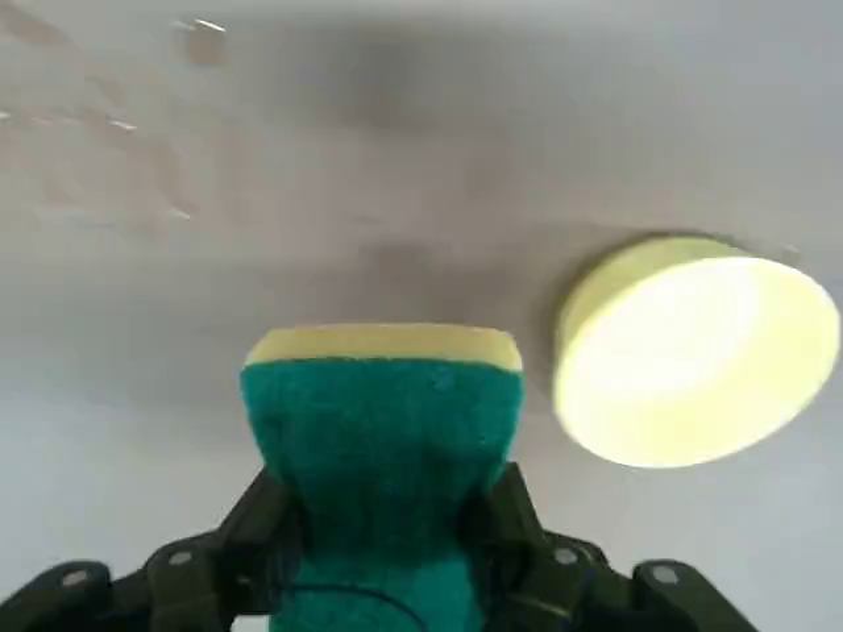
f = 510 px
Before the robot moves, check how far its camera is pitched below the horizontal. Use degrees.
roughly 56 deg
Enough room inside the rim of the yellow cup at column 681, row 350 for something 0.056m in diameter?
yes
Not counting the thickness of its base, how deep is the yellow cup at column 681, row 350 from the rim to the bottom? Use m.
roughly 0.040m
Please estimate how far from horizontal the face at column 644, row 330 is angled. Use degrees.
roughly 7 deg
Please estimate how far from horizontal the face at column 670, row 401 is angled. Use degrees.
roughly 60 deg
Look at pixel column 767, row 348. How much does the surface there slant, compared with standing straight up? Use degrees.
roughly 13 deg
